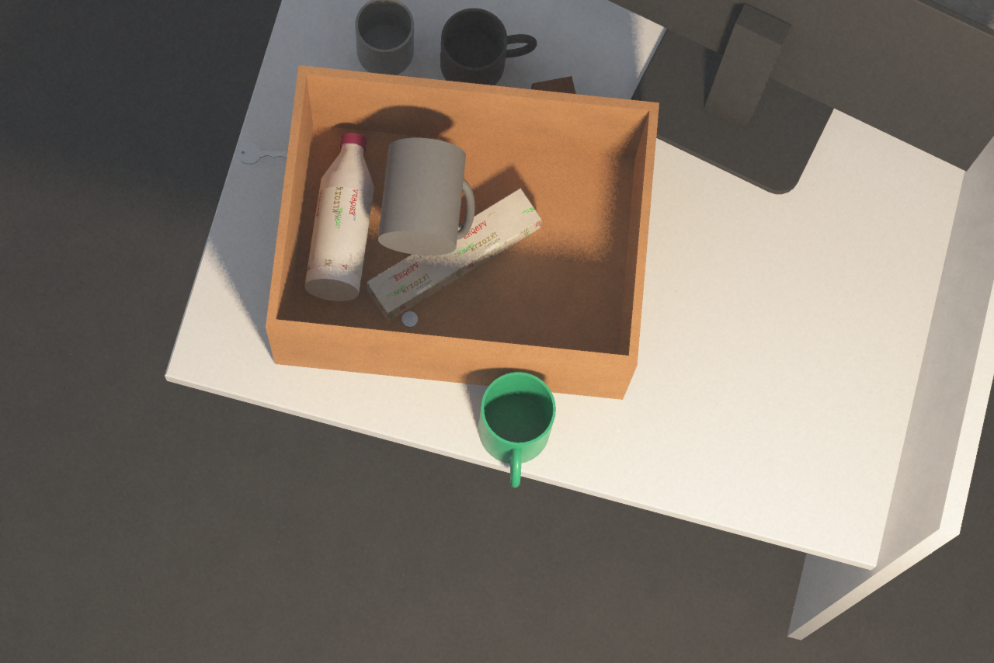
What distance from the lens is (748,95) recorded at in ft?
8.387

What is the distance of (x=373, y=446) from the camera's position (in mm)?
3171

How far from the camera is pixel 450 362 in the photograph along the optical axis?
8.155 feet

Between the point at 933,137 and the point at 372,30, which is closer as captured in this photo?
the point at 933,137

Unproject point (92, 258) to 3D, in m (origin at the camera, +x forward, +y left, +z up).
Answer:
(3.224, 0.578, 0.105)

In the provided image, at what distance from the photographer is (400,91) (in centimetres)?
250.4

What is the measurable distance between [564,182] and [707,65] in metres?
0.223

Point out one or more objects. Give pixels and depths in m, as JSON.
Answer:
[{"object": "coin", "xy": [409, 319], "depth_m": 2.588}, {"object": "monitor", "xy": [813, 73], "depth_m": 2.486}]

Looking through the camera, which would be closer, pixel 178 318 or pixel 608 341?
pixel 608 341

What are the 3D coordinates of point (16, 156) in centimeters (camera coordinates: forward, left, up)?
(325.7, 69.4, 25.3)

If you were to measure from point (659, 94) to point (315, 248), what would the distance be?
1.491 ft

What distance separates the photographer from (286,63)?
8.740 feet

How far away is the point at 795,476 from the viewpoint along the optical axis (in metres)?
2.564

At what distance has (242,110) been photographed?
3.287 m

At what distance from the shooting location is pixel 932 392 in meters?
2.478

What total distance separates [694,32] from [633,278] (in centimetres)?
29.5

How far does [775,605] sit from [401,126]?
0.949 m

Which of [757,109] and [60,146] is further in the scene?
[60,146]
